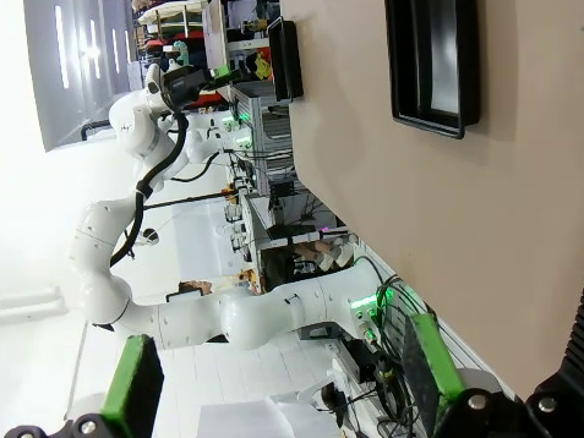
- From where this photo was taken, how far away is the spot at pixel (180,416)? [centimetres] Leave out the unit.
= 293.0
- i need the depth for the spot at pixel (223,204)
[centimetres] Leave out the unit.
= 292.4
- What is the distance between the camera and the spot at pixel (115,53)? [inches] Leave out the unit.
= 250.4
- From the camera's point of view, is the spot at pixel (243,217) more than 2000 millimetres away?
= yes
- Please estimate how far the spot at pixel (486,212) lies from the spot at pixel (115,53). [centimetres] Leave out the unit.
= 716.9
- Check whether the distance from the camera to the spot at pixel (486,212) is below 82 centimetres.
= yes
